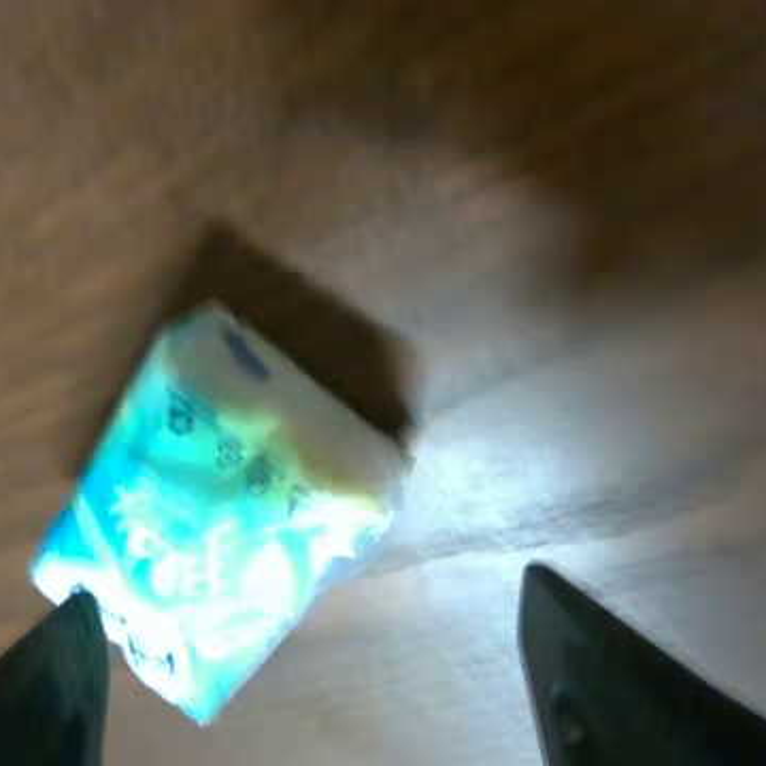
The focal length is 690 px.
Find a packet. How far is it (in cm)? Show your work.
Position in the image: (224, 511)
Endpoints: (105, 430), (313, 599)
Size in the image = √((313 - 105)² + (599 - 430)²) = 268 px
Actual size ≈ 4.9 cm
Distance from the camera = focal length × actual size / size in the image = 690 × 4.9 / 268 = 12.6 cm
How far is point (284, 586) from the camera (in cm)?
12.3
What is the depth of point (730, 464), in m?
0.123
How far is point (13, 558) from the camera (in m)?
0.188
